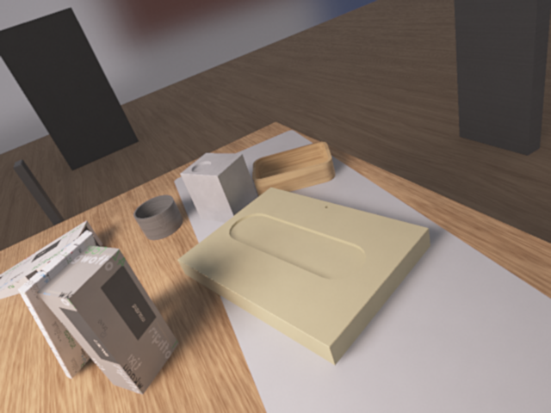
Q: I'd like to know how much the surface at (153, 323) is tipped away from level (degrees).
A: Around 90 degrees.
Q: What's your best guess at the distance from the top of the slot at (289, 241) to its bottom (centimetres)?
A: Around 0.4 cm.
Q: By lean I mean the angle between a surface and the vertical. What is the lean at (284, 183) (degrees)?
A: Around 0 degrees.
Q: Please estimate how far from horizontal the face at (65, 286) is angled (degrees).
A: Around 0 degrees.
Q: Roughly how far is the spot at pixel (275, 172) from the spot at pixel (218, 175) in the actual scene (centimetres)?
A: Around 13.3 cm.
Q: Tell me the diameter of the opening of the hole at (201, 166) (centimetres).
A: Around 2.6 cm.
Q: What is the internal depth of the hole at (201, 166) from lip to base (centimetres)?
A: Around 0.4 cm.
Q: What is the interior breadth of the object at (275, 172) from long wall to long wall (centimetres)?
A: Around 6.2 cm.
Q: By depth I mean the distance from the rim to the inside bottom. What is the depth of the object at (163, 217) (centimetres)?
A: Around 3.0 cm.
